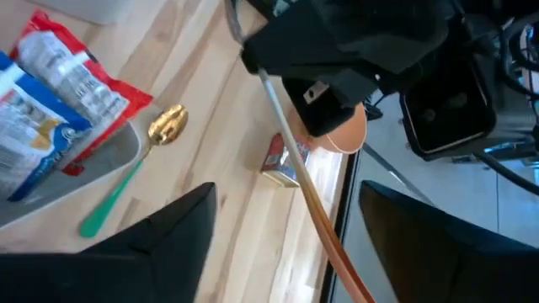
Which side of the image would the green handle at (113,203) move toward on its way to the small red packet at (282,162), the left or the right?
right
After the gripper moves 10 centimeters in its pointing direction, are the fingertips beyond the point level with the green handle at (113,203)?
no
